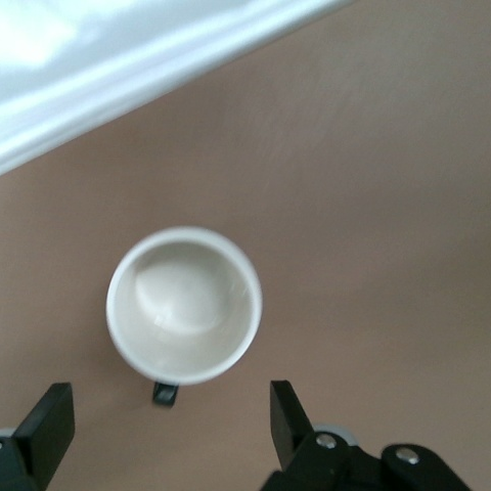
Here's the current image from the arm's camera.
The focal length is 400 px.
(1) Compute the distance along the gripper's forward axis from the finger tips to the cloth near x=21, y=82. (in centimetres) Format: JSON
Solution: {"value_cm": 16.5}
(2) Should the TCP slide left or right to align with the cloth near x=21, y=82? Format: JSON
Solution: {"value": "left"}
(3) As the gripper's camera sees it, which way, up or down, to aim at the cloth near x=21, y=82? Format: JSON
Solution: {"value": "up"}
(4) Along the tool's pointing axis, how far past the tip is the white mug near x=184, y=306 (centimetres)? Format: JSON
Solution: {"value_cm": 14.8}
